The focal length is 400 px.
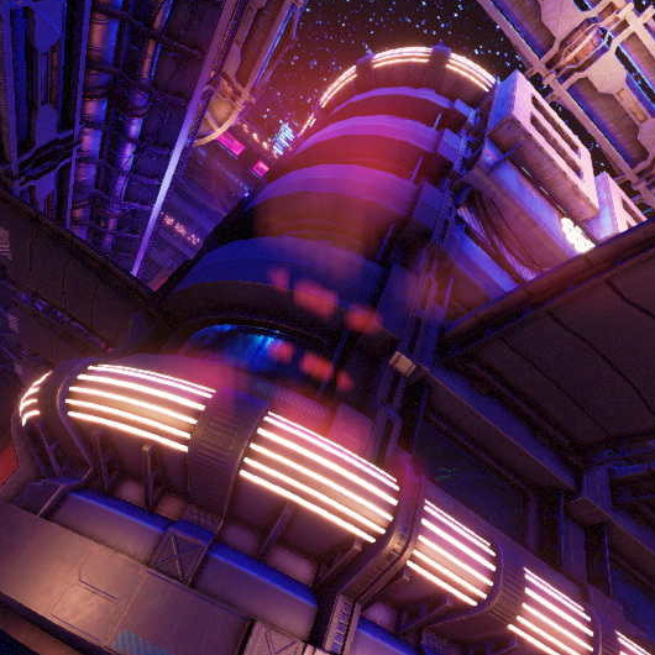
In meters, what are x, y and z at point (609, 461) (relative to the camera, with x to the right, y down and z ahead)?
(5.13, 2.45, 7.30)

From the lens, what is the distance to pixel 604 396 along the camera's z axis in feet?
22.4

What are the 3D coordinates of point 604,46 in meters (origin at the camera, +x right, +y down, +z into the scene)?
(8.61, -8.74, 12.81)

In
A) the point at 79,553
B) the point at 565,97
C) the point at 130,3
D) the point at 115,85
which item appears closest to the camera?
the point at 79,553

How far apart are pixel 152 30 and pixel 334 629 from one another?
13.0 m

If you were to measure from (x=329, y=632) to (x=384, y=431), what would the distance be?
2262 mm

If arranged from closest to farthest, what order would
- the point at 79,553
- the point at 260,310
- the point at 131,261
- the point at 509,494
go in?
the point at 79,553 → the point at 260,310 → the point at 509,494 → the point at 131,261

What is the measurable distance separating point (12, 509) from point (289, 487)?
326 centimetres

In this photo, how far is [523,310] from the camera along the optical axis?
5925 mm

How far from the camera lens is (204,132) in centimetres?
1933

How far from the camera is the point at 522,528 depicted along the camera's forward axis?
7.39 meters

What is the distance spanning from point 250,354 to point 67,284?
23.7ft

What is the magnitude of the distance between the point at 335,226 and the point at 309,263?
81.2 inches

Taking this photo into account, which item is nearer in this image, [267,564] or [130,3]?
[267,564]

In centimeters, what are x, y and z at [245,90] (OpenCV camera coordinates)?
(-342, -975, 1647)

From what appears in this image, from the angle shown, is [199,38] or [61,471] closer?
[61,471]

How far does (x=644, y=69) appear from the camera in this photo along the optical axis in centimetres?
1256

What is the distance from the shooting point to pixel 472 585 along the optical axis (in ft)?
14.2

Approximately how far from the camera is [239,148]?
43934 millimetres

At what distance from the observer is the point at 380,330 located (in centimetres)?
610

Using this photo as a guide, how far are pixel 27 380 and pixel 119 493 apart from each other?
1769 cm

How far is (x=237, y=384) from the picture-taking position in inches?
200

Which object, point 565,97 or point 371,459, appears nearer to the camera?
point 371,459
